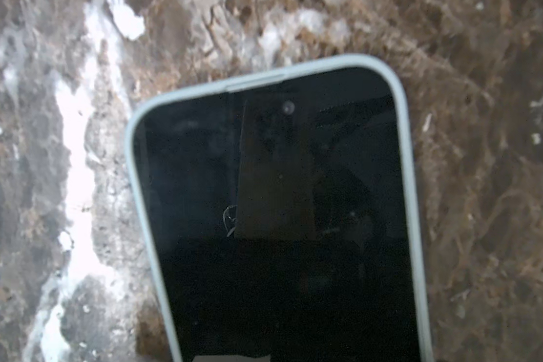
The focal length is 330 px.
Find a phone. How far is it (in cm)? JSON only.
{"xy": [270, 161], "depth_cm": 8.8}
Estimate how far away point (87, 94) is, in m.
0.096
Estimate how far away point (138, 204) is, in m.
0.095
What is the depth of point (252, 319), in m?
0.099
